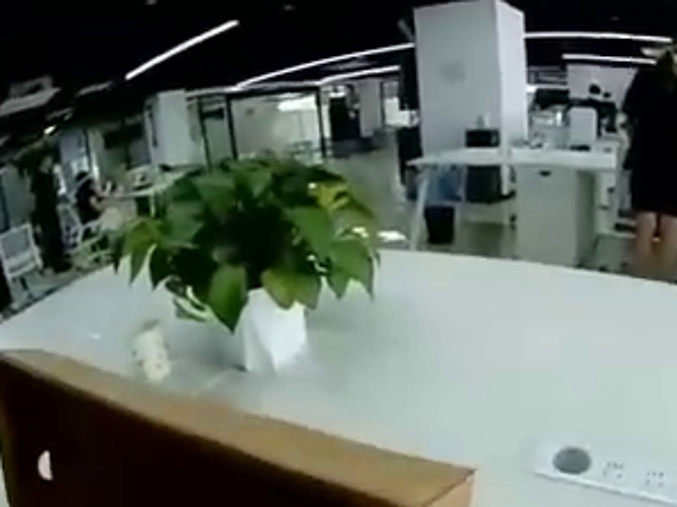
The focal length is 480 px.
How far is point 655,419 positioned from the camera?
42.4 cm

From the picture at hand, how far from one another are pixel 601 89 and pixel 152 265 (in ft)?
20.549

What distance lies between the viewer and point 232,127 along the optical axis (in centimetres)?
604.0

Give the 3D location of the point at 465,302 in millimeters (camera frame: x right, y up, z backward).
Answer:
(220, -83, -812)

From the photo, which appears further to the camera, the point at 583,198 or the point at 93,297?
the point at 583,198

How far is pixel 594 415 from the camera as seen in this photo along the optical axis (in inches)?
17.90

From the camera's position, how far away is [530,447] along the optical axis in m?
0.428

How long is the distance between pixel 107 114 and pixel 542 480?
6528mm

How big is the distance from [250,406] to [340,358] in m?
0.153

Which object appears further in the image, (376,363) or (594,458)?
(376,363)

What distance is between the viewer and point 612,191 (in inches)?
109.69

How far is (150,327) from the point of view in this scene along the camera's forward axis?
2.317 ft

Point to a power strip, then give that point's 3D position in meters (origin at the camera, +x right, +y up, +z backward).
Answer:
[662,478], at (0.304, -0.203, -0.339)

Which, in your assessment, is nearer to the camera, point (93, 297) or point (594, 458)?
point (594, 458)

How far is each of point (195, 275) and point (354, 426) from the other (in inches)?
11.09

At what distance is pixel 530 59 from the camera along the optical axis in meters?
5.716

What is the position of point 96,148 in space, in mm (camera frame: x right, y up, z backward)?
(-3144, 1502, -5572)

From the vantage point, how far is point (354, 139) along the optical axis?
20.037 feet
